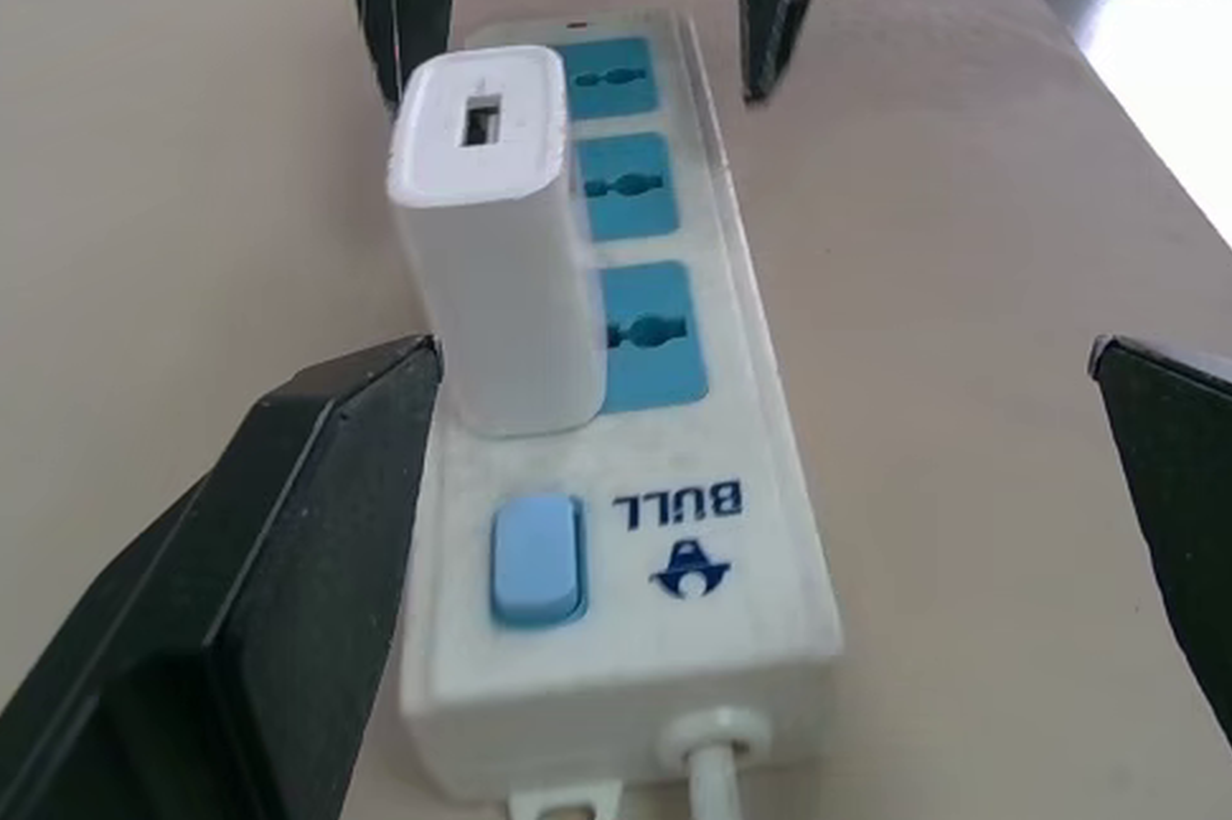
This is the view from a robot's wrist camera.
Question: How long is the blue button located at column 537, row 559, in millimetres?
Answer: It's about 19 mm long.

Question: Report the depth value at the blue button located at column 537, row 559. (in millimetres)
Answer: Close to 136 mm.

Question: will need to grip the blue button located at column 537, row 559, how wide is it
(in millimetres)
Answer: Around 13 mm, I'd say.

